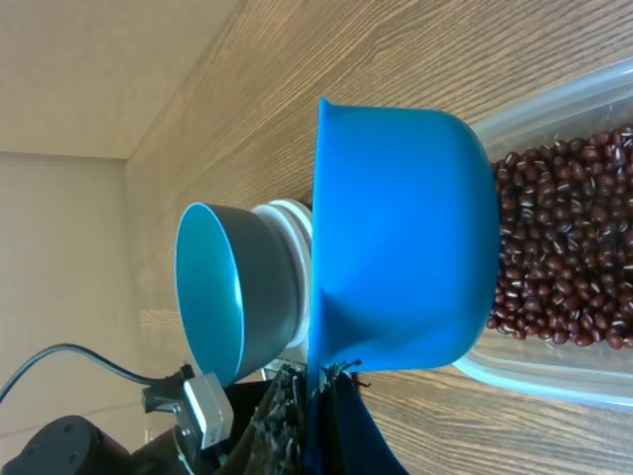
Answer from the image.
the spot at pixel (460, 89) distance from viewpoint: 27.0 cm
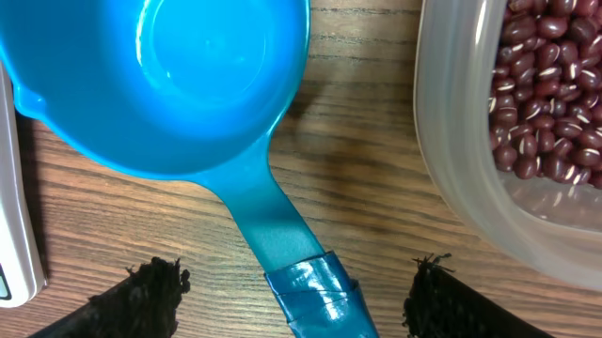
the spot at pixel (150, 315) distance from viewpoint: 7.6 cm
